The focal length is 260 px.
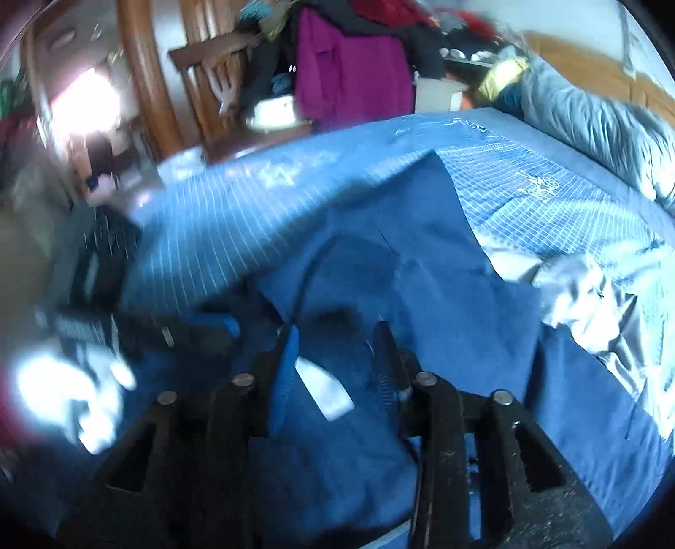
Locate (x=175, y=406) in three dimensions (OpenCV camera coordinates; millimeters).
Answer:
(-55, 48, 67)

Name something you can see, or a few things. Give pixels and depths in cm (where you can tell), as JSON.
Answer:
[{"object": "white label", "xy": [325, 393], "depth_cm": 18.2}, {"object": "magenta garment", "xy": [350, 68], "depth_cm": 76.6}, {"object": "pale crumpled cloth", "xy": [591, 296]}]

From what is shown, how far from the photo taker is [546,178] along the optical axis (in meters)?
0.41

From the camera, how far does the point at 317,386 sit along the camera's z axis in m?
0.18

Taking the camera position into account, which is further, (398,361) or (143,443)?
(398,361)

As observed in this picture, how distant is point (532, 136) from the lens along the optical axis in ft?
2.04

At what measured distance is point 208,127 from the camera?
1.05 metres

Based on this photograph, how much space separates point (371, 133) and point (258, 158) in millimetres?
289

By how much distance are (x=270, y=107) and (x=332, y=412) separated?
1.02 meters

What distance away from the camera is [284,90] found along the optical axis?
82.0 cm

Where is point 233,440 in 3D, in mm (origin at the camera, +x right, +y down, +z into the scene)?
(-28, 47, 55)

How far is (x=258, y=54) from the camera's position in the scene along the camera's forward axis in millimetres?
751

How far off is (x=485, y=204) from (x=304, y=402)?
37.0 cm

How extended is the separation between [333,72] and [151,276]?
0.90 m

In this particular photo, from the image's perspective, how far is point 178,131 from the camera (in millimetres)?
1003

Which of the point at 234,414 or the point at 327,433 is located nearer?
the point at 234,414

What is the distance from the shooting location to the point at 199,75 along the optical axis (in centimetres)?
86.4

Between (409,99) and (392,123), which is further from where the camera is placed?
(409,99)
